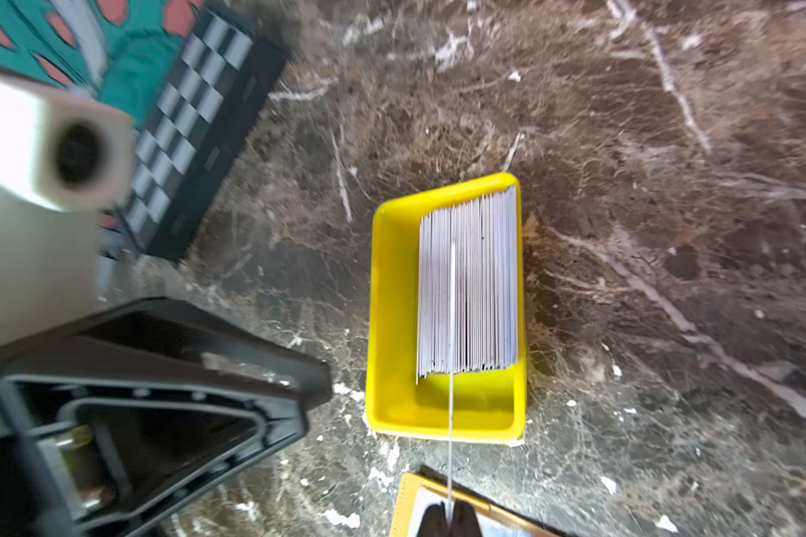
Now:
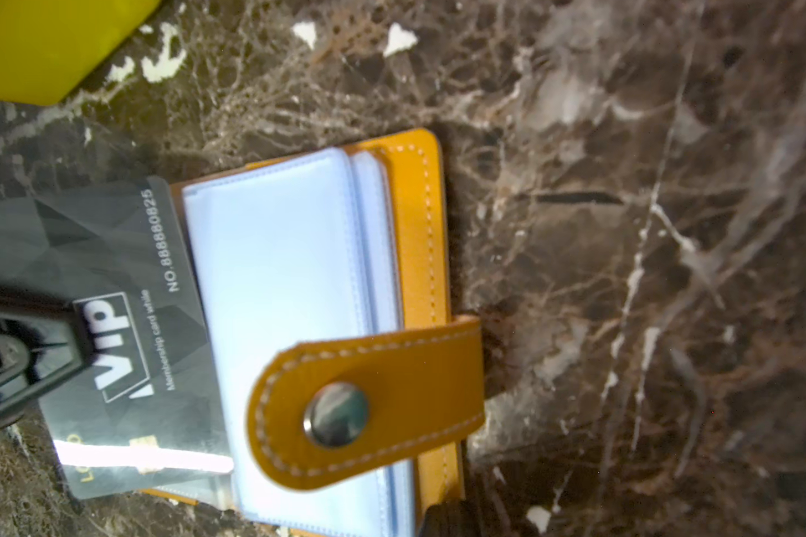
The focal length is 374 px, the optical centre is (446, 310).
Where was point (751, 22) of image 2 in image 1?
out of view
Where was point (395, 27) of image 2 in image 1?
[665, 517]
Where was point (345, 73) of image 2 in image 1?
[629, 518]
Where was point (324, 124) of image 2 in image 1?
[609, 534]
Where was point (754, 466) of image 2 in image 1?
out of view
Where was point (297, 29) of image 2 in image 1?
[604, 479]
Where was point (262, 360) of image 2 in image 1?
out of view
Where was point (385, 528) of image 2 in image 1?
out of view
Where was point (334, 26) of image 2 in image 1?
[628, 493]
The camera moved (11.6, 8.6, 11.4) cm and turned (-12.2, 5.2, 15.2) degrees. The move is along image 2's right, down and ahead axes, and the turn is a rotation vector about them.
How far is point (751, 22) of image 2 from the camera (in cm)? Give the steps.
Same point in image 1: out of view, so can't triangulate
Depth by eye ≈ 6.4 cm
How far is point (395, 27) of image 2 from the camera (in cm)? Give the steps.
Same point in image 1: (665, 517)
Lens distortion: small, but non-square pixels can throw off triangulation
Depth by eye ≈ 8.8 cm
